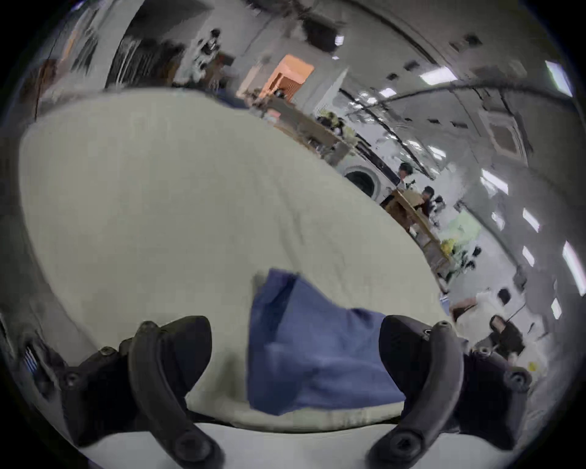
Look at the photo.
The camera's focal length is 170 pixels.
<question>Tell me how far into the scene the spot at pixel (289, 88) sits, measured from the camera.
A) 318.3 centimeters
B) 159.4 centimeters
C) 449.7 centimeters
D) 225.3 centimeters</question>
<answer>C) 449.7 centimeters</answer>
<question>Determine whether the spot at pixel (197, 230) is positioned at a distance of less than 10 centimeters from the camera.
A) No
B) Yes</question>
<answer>A) No</answer>
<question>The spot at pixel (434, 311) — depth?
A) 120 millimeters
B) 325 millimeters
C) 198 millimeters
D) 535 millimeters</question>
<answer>D) 535 millimeters</answer>
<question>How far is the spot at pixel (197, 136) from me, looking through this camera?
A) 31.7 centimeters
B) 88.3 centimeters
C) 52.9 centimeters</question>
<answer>A) 31.7 centimeters</answer>
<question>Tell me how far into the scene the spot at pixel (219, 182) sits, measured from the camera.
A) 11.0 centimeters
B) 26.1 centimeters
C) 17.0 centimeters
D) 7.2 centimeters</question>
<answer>B) 26.1 centimeters</answer>
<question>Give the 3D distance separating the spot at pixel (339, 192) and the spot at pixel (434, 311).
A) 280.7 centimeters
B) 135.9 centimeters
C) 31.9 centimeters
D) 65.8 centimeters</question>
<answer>D) 65.8 centimeters</answer>
